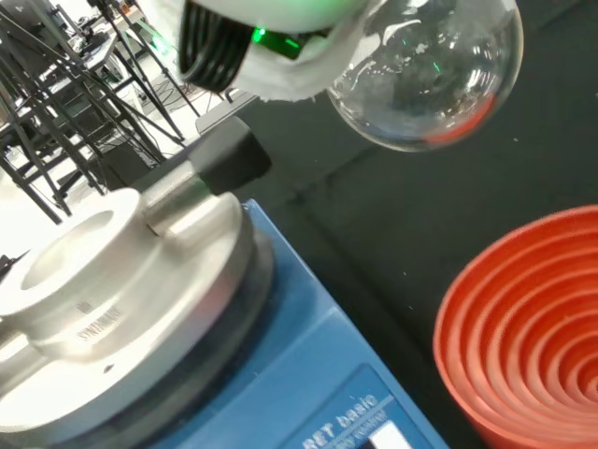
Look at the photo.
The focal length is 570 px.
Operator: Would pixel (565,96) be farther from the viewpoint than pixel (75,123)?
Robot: No.
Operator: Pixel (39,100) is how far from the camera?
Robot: 2569 millimeters.
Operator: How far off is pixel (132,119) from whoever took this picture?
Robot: 2762 millimeters.
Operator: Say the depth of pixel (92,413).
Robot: 203 millimeters.
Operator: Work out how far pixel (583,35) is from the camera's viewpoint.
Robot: 445 millimeters.
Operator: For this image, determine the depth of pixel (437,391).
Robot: 257 millimeters.
